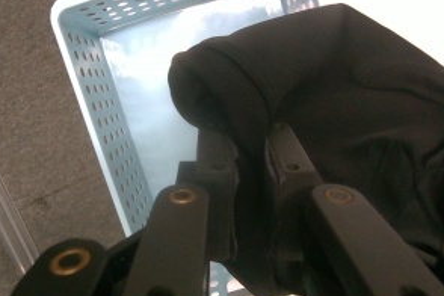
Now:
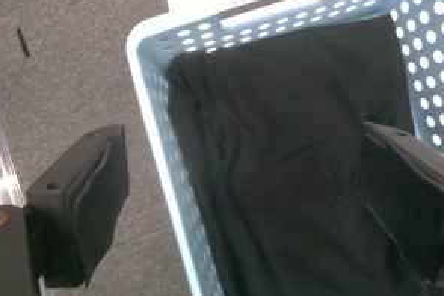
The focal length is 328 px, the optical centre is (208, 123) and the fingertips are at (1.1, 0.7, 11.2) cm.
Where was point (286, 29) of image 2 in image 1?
out of view
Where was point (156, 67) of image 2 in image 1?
[83, 31]
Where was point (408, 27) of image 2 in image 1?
out of view
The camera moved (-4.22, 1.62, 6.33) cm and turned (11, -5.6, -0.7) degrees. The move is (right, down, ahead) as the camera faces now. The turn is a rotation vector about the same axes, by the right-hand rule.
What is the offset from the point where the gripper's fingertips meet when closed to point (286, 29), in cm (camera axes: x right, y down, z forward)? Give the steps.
In image 1: out of view, so can't triangulate
Depth ≈ 26.4 cm
Right of the camera = (x - centre x) × depth / focal length = (286 - 208) × 26.4 / 328 = 6.3 cm
Down from the camera = (y - centre y) × depth / focal length = (29 - 123) × 26.4 / 328 = -7.6 cm
Offset = (right, down, depth) - fingertips = (6.3, -7.6, 26.4) - (1.1, 0.7, 11.2) = (5.2, -8.3, 15.2) cm
Between the fingers? no
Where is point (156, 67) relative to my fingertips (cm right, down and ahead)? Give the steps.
In image 1: (83, 31)
Lens distortion: small
Without the rotation = (83, 31) rotated by (-11, 5.6, 0.7) degrees = (123, 97)
Shift in x = 123 - 156 = -33 px
Pixels from centre = 123 - 208 = -85 px
Depth = (focal length × move right - pixels from centre × move ahead) / shift = (328 × (-4.22) - (-85) × 6.33) / (-33) = (-1384.16 - (-538.05)) / (-33) = -846.11 / (-33) = 25.6 cm
Right of the camera = (x - centre x) × depth / focal length = (156 - 208) × 25.6 / 328 = -4.1 cm
Down from the camera = (y - centre y) × depth / focal length = (67 - 123) × 25.6 / 328 = -4.4 cm
Offset = (right, down, depth) - fingertips = (-4.1, -4.4, 25.6) - (1.1, 0.7, 11.2) = (-5.2, -5.1, 14.4) cm
Between the fingers? no
